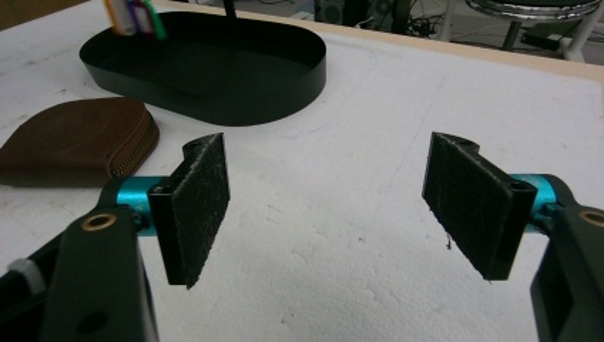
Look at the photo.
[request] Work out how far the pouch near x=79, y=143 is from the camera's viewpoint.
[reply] ~22.6 cm
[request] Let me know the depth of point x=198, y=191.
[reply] ~8.7 cm
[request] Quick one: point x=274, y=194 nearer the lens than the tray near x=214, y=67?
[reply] yes
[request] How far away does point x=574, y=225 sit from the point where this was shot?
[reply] ~6.7 cm
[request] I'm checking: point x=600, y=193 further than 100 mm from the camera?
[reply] yes
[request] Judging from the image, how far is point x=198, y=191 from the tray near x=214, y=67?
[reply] ~29.8 cm
